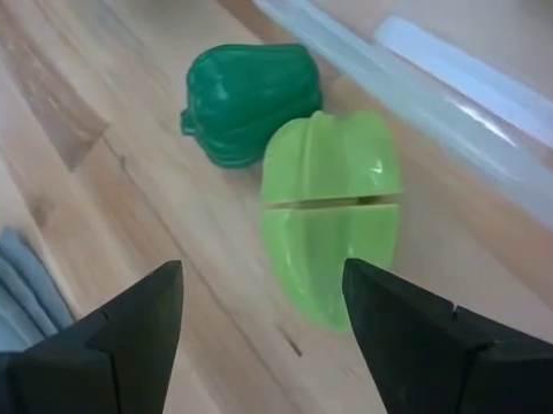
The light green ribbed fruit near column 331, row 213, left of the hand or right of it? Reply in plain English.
My answer: right.
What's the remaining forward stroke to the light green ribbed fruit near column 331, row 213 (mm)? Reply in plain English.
Something like 23 mm.
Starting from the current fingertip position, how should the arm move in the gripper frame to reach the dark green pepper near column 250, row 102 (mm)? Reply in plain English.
3 mm to the left, 43 mm up and 49 mm forward in the gripper frame.
